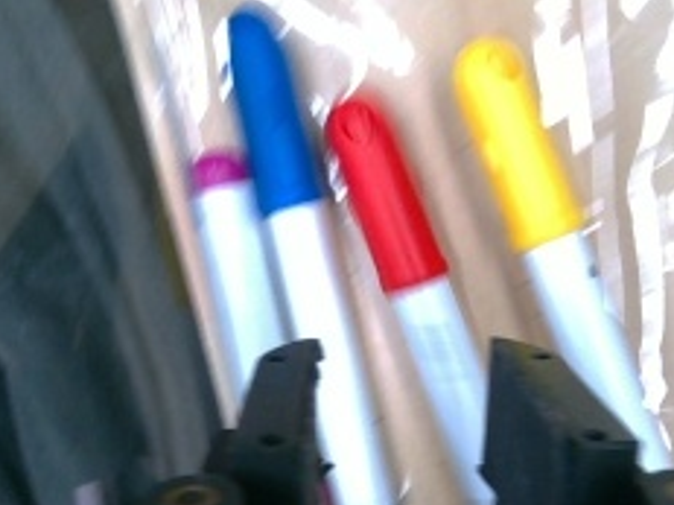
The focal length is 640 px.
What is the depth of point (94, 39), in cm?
17.8
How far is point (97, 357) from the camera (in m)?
0.21
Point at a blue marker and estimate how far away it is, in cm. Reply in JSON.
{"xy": [299, 261], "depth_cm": 15.0}
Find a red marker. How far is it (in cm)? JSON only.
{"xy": [418, 281], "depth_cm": 14.7}
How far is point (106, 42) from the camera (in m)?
0.18
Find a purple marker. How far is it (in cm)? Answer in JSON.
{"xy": [231, 275], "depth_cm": 15.5}
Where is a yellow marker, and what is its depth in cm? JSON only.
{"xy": [549, 217], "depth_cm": 13.9}
